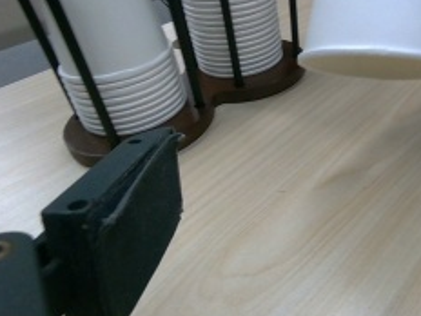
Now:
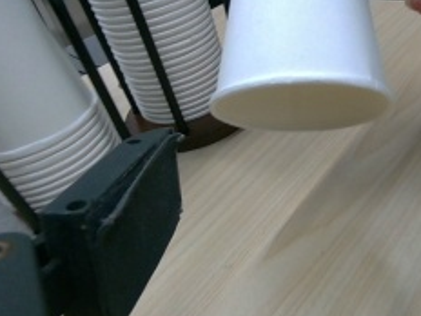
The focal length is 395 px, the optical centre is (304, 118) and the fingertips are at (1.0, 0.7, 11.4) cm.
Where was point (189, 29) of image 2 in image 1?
out of view
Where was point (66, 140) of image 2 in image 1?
[145, 74]
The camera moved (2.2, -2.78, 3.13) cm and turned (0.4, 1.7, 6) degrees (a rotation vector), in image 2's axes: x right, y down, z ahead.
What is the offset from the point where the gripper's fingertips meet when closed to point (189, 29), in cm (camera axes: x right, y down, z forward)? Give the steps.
Match in image 1: out of view, so can't triangulate
Depth: about 26.4 cm
Right of the camera = (x - centre x) * depth / focal length = (189 - 304) * 26.4 / 395 = -7.7 cm
Down from the camera = (y - centre y) * depth / focal length = (29 - 118) * 26.4 / 395 = -5.9 cm
From the fingertips = (right, down, depth) - fingertips = (-7.7, -5.9, 26.4) - (1.0, 0.7, 11.4) = (-8.7, -6.6, 15.0) cm
Between the fingers? no
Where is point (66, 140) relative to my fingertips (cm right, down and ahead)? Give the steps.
Match in image 1: (145, 74)
Lens distortion: small
Corrected for the turn = (145, 74) rotated by (-0.4, -1.7, -6) degrees = (128, 94)
Disparity in x = 128 - 66 = 62 px
Pixels from centre = 128 - 304 = -176 px
Depth = (focal length * move right - pixels from centre * move ahead) / disparity = (395 * 2.2 - (-176) * 3.13) / 62 = (869 - (-550.88)) / 62 = 1419.88 / 62 = 22.9 cm
Right of the camera: about -14.0 cm
Down from the camera: about 1.3 cm
From the fingertips = (right, down, depth) - fingertips = (-14.0, 1.3, 22.9) - (1.0, 0.7, 11.4) = (-15.0, 0.6, 11.5) cm
Between the fingers? no
